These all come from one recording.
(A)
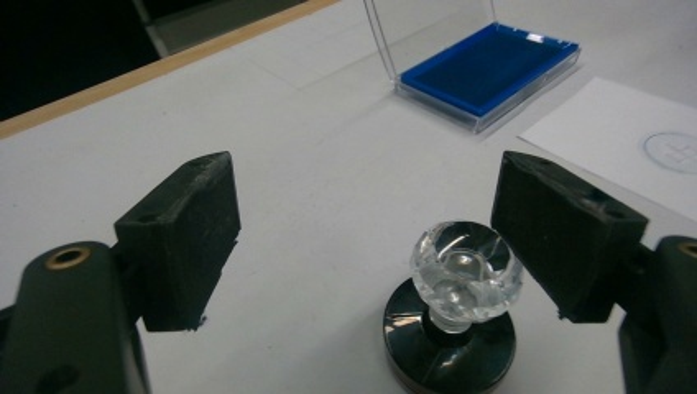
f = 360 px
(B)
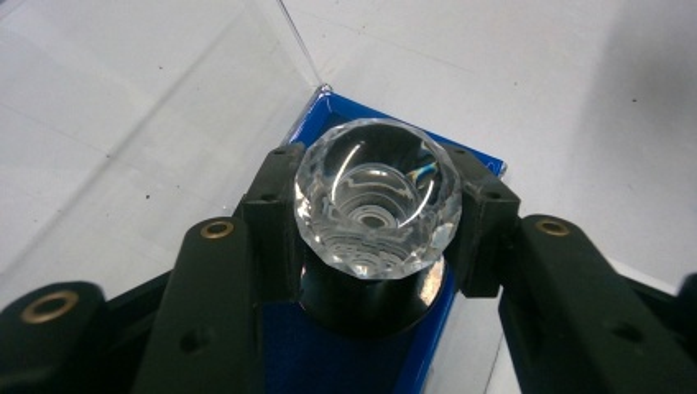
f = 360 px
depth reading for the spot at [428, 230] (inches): 3.4
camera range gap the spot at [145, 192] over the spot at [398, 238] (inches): 2.6
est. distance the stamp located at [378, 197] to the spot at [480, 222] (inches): 1.0
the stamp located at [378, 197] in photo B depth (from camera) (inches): 3.7
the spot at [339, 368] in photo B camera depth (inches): 4.5
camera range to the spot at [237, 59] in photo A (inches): 15.8
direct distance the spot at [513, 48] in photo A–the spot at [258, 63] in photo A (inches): 10.0
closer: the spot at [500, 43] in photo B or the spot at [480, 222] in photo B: spot at [480, 222] in photo B
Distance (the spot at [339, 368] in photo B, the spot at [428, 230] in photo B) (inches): 2.3
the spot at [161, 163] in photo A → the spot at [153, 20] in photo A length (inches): 61.1
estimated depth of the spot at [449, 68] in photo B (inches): 7.3
